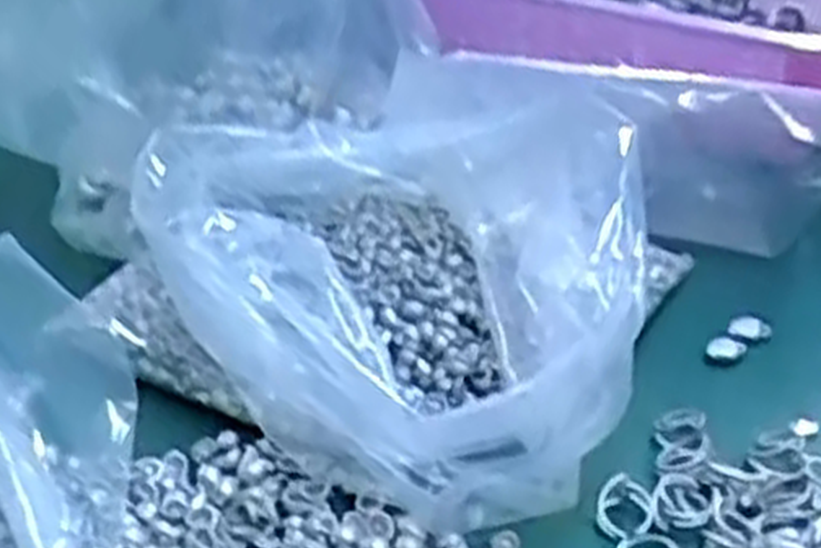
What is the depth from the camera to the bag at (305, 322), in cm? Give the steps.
Opposite edges: (86, 299), (645, 299)
Actual size across the view ~ 23.0 cm
Apparent size = 645 - 86 = 559 px
Focal length ~ 1230 px
Distance = focal length * actual size / apparent size = 1230 * 23.0 / 559 = 50.6 cm
